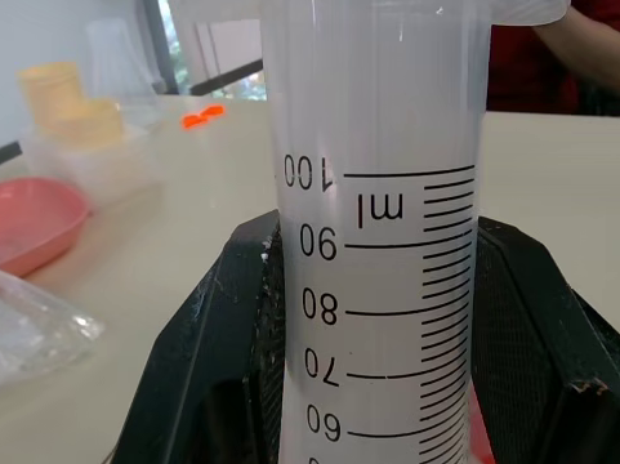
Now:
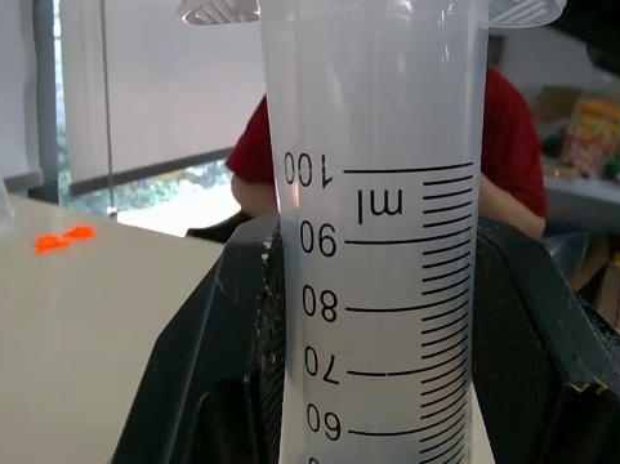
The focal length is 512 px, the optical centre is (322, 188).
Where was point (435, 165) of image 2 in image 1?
moved
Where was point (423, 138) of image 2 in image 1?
moved
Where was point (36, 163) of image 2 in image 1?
[157, 71]
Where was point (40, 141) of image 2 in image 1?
[159, 52]
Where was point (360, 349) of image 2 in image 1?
moved
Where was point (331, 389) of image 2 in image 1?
moved
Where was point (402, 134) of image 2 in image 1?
moved
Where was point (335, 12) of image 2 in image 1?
moved
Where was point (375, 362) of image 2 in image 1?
moved
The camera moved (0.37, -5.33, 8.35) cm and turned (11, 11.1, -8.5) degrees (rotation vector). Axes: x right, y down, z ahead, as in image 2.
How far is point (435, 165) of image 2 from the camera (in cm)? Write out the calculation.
Same point in image 1: it moved, so can't triangulate
Depth ≈ 7.5 cm
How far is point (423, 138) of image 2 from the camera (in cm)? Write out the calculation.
Same point in image 1: it moved, so can't triangulate
Depth ≈ 7.4 cm
